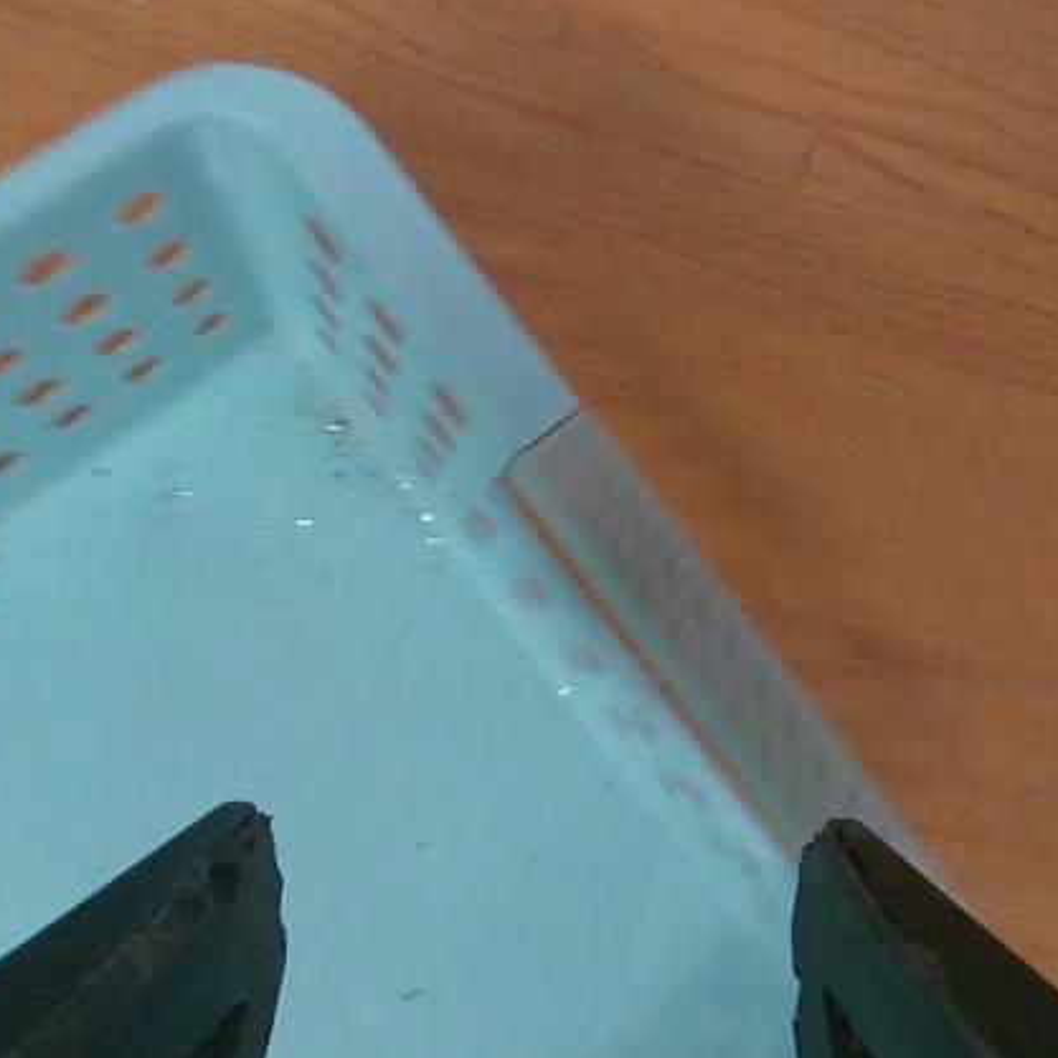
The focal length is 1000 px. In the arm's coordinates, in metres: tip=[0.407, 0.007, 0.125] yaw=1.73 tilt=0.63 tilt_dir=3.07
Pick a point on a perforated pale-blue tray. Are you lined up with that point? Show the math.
Perforated pale-blue tray: pixel (163, 490)
Where the gripper would land if lowered straight down: (470, 738)
Gap right in the image ~ -0.062 m
Gap up in the image ~ 0.050 m
Image right, in the arm's axes = (cos(yaw), sin(yaw)) = (cos(1.73), sin(1.73)) = (-0.159, 0.987)
Image up, in the arm's axes = (-sin(yaw), cos(yaw)) = (-0.987, -0.159)
Move = gap right * image right + gap up * image up = -0.062 * (-0.159, 0.987) + 0.050 * (-0.987, -0.159) = (-0.039, -0.069) m
New position = tip + move = (0.407, 0.007) + (-0.039, -0.069) = (0.368, -0.062) m
Length of the move = sqrt((-0.039)**2 + (-0.069)**2) = 0.079 m
Lined up (within 0.02 m)? 0.079 >= 0.02, so no
